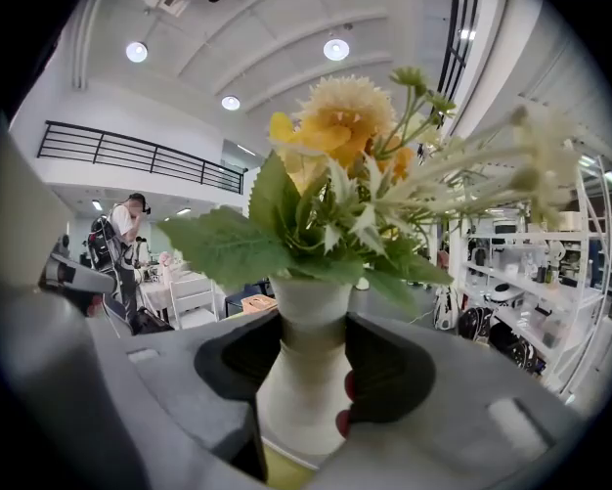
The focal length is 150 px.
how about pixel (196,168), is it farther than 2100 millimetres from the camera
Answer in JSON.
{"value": true}
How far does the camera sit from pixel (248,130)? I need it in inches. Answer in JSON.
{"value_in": 179.3}
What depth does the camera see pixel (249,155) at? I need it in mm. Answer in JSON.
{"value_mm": 5124}
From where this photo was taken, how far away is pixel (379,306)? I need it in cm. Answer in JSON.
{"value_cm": 217.1}
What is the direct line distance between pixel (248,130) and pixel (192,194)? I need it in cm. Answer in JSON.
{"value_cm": 327.6}
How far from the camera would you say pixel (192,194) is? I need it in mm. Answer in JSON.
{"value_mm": 3431}
